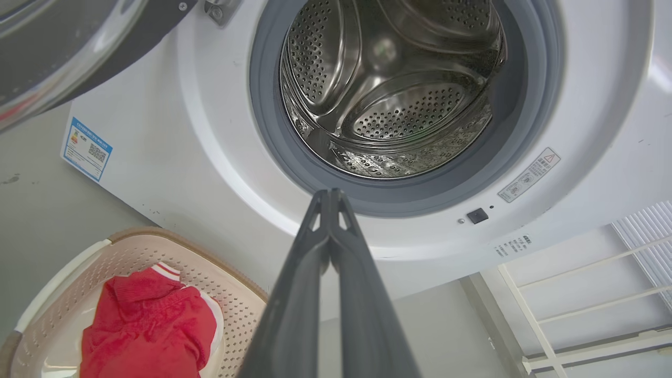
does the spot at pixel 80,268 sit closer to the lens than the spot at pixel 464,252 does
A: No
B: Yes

B

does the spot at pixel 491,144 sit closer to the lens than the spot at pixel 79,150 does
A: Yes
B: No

A

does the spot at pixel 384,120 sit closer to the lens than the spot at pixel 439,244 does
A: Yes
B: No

B

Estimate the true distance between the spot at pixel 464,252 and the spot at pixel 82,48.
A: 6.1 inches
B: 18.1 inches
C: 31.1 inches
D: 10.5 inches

B

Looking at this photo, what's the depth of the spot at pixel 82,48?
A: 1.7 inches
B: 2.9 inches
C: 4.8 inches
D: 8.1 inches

C

